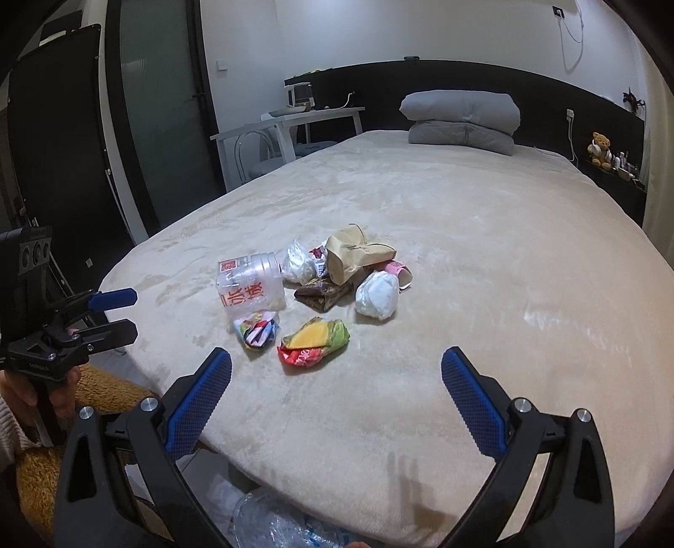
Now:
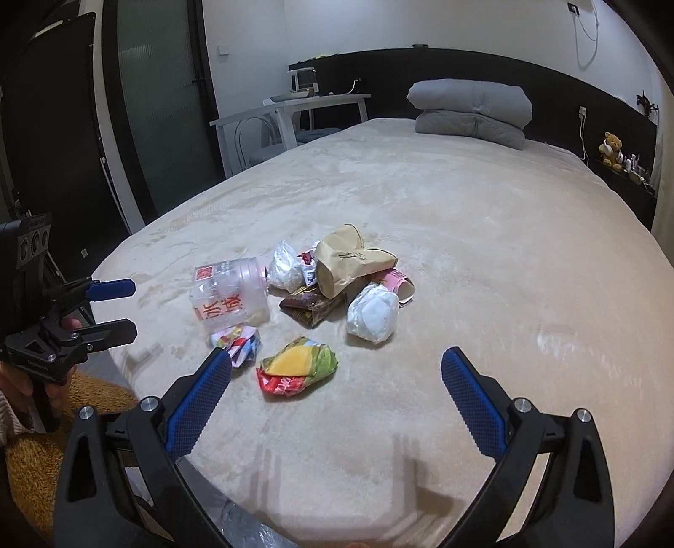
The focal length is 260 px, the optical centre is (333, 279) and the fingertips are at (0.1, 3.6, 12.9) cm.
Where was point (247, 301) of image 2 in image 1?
[267, 288]
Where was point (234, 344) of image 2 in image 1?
[256, 326]
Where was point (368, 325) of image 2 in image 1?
[374, 302]
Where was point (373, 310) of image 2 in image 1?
[378, 290]
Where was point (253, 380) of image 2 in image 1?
[273, 358]
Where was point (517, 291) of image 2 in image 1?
[506, 276]
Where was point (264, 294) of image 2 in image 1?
[282, 284]
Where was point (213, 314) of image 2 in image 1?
[237, 301]
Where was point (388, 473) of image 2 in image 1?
[400, 429]
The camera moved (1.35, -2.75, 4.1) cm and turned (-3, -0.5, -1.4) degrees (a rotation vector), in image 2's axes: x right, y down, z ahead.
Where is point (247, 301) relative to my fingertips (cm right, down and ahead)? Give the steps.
Same point in image 1: (267, 288)
Lens distortion: small
Without the rotation = (267, 288) rotated by (3, 0.5, 1.4) degrees = (269, 273)
Shift in y = 273 - 301 = -28 px
Pixels from centre = 273 - 279 = -6 px
Depth = (focal length * move down - pixels from centre * move ahead) / shift = (260 * (-2.75) - (-6) * 4.1) / (-28) = (-715 - (-24.6)) / (-28) = -690.4 / (-28) = 24.7 cm
Right of the camera ~ -8.6 cm
Down from the camera ~ 2.1 cm
Offset = (right, down, depth) - fingertips = (-8.6, 2.1, 24.7) - (0.1, 3.6, 12.9) = (-8.7, -1.5, 11.8) cm
Would closing now pinch that exact spot? no
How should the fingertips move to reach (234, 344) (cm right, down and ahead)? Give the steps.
Same point in image 1: (256, 326)
Lens distortion: too large to triangulate
Estimated depth ~ 22.9 cm
Right of the camera ~ -9.5 cm
Down from the camera ~ 6.2 cm
Offset = (right, down, depth) - fingertips = (-9.5, 6.2, 22.9) - (0.1, 3.6, 12.9) = (-9.6, 2.6, 10.0) cm
Would closing now pinch that exact spot? no
